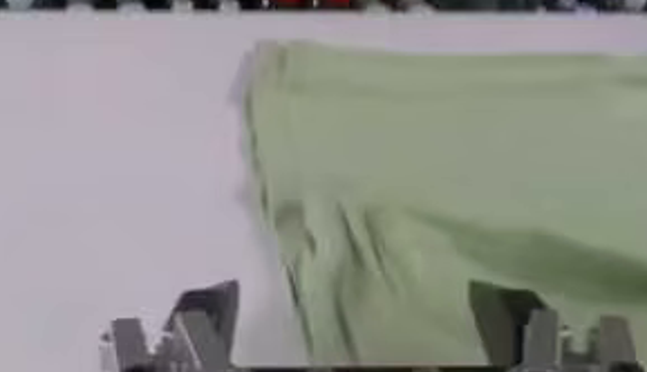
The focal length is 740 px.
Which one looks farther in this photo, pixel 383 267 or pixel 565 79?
pixel 565 79

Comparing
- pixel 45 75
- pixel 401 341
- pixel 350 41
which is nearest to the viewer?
pixel 401 341

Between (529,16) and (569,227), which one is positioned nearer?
(569,227)

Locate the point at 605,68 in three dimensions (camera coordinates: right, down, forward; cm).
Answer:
(18.1, -7.6, 47.1)

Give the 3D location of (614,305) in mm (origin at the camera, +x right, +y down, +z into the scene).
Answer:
(117, 48, 304)

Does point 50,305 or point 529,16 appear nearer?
point 50,305

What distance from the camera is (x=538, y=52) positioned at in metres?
0.487

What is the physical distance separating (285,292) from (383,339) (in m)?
0.044

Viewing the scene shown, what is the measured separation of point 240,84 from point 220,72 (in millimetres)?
17

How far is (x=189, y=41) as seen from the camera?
47.0cm

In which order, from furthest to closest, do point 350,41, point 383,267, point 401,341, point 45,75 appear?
point 350,41
point 45,75
point 383,267
point 401,341

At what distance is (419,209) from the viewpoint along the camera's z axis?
34.6cm

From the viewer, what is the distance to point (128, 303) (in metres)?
0.287

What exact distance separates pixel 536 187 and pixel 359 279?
4.50 inches

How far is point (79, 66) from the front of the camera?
0.433 metres

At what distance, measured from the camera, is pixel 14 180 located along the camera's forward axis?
34.2cm

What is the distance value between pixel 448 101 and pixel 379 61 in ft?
0.190

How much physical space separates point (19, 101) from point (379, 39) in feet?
0.753

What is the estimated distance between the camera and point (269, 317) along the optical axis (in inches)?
11.26

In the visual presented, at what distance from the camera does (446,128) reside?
40.4 centimetres

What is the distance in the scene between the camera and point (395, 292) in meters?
0.301

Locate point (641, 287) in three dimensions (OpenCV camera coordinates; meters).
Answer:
(0.132, 0.042, 0.313)

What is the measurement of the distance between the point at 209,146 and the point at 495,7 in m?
0.738
